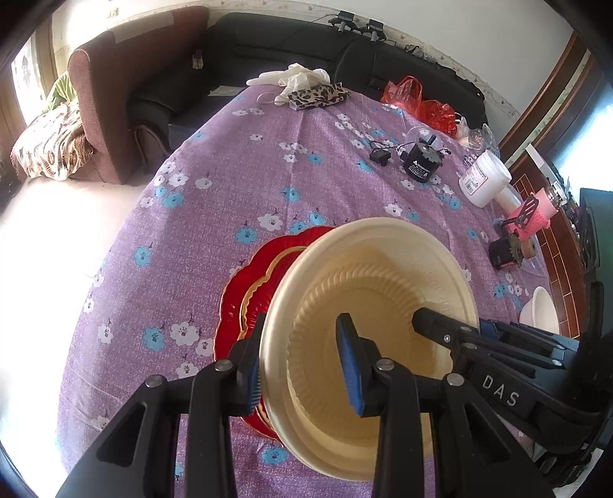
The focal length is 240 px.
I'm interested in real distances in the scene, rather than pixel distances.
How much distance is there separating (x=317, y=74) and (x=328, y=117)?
171mm

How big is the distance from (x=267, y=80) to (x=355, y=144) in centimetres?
26.4

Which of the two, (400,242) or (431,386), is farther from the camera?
(400,242)

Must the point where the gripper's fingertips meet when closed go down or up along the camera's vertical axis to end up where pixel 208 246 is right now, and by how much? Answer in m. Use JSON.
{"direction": "up", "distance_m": 0.047}

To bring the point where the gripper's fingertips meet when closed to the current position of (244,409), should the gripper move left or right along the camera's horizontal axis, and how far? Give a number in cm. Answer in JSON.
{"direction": "left", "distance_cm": 1.9}

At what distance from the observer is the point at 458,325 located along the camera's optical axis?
0.116 meters

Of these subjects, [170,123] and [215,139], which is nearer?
[215,139]

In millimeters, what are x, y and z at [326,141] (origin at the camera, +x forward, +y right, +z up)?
(364, 38, 200)

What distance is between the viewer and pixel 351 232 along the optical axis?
0.118 m

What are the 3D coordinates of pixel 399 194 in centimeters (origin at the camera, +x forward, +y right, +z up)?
(33.6, 14.7, 10.0)

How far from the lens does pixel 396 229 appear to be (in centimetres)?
12.5

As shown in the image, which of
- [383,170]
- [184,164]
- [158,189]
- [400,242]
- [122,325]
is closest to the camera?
[400,242]

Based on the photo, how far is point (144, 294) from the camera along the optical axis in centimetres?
18.7

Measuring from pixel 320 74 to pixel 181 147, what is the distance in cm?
38.9

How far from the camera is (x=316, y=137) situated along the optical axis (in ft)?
1.189

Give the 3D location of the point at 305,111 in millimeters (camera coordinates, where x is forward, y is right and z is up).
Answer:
(400, 2, 290)

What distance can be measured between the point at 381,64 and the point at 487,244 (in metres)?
1.182

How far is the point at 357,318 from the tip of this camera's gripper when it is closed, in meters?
0.040

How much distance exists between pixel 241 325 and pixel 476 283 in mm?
346

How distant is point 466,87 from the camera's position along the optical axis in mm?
907

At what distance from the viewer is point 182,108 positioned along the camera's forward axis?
2.741 ft

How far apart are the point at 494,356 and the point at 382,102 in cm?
123.1

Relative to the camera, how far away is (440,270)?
13.3 cm

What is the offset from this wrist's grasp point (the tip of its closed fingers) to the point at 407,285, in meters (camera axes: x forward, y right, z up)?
(0.022, 0.072, 0.016)

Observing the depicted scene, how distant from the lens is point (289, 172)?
0.303 metres

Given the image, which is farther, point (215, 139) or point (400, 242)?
point (215, 139)

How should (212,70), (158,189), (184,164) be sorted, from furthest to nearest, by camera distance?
(212,70), (184,164), (158,189)
